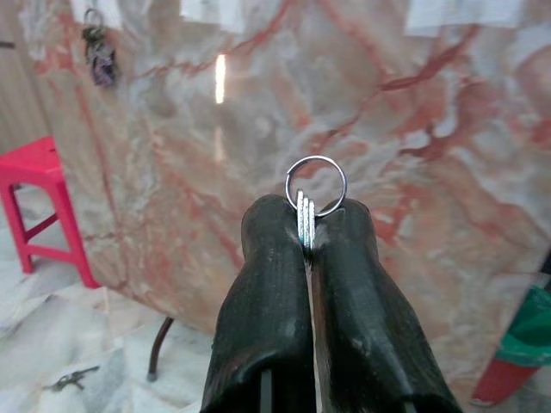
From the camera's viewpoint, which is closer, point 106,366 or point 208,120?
point 208,120

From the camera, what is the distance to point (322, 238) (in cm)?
8.5

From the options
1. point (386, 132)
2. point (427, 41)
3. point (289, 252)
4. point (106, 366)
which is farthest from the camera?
point (106, 366)

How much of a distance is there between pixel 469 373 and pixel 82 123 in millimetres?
785

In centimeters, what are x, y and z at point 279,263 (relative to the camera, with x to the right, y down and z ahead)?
(0.0, 1.1, 7.1)

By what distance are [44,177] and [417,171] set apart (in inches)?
41.03

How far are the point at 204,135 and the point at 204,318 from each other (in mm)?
425

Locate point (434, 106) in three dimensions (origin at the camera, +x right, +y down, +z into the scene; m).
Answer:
(0.174, -0.112, 0.386)

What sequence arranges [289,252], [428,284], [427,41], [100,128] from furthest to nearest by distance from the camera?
[100,128]
[428,284]
[427,41]
[289,252]

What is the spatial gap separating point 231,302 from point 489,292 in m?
0.494

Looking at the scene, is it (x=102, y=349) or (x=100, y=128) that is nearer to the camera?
(x=100, y=128)

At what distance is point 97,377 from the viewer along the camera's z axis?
0.953 metres

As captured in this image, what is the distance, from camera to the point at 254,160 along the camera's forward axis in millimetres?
520

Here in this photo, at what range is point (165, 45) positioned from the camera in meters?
0.494

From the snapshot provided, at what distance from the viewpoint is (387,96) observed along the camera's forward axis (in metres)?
0.401

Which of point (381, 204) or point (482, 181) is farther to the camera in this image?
point (381, 204)

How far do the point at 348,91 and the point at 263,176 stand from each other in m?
0.177

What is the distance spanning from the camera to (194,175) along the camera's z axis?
0.588m

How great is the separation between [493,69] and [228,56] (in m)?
0.309

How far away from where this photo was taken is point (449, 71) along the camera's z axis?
36.5 centimetres

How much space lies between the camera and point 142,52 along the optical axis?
0.517 meters

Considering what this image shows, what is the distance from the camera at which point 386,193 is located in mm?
454

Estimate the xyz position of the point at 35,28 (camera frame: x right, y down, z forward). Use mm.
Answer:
(-412, -306, 597)
